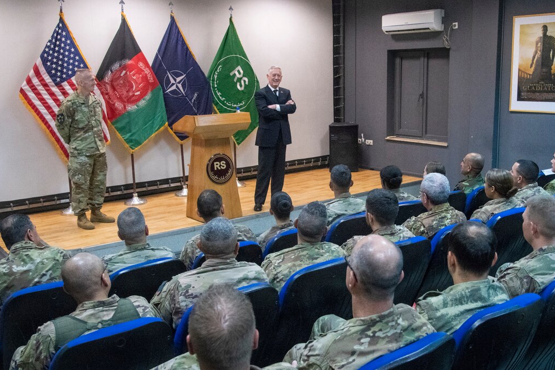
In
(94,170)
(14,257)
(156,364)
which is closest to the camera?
(156,364)

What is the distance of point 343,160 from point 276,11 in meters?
2.39

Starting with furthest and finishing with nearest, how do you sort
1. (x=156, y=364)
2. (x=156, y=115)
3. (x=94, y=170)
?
(x=156, y=115)
(x=94, y=170)
(x=156, y=364)

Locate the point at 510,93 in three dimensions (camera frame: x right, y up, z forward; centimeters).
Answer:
(291, 114, 723)

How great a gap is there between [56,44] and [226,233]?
4720 millimetres

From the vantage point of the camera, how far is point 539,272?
2.54 meters

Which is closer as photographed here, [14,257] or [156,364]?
[156,364]

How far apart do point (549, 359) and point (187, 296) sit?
1.53m

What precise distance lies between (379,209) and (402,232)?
0.18 metres

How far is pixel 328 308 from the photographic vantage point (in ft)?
8.84

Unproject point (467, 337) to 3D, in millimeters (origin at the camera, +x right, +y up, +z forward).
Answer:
(620, -498, 1890)

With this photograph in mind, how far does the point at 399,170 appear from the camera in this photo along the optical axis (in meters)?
4.30

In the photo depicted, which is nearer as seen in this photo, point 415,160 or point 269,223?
point 269,223

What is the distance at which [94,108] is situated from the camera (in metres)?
5.93

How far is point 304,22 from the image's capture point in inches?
343

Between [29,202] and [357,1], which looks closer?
[29,202]

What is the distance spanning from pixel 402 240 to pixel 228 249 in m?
0.93

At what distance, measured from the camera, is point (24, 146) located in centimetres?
651

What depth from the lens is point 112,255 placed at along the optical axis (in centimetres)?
312

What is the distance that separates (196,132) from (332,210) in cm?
205

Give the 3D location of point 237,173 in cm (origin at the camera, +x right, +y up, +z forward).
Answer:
(-57, 17, 826)

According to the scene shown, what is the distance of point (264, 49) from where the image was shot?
832 centimetres

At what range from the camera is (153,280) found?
114 inches
